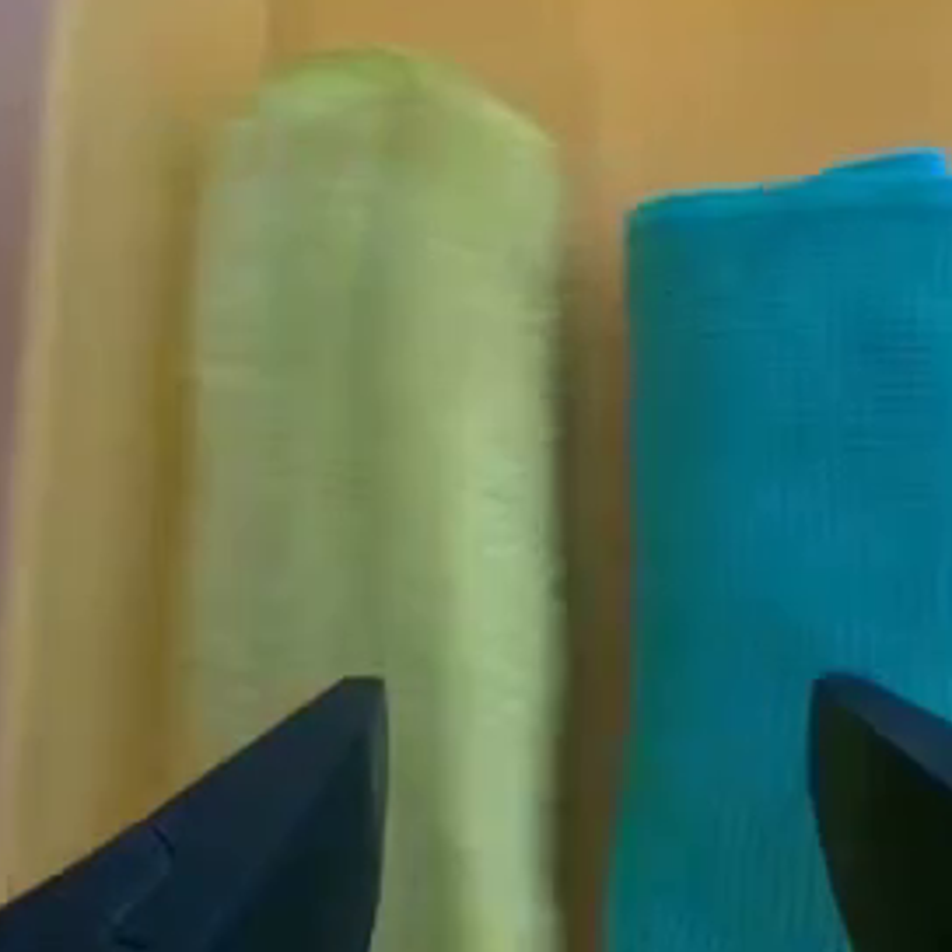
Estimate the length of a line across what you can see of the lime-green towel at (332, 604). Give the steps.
Physical span ≈ 4.8 cm
Endpoints: (192, 607), (556, 601)
Span in the image = √((556 − 192)² + (607 − 601)²) = 364 px
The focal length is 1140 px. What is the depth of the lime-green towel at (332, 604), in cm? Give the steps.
Depth = focal length × physical span / span in the image = 1140 × 4.8 / 364 = 15.0 cm
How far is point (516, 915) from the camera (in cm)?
14.0
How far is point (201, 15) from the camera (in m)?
0.193
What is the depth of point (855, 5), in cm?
19.3
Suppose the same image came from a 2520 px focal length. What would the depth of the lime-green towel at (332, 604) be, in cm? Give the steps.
Depth = focal length × physical span / span in the image = 2520 × 4.8 / 364 = 33.2 cm
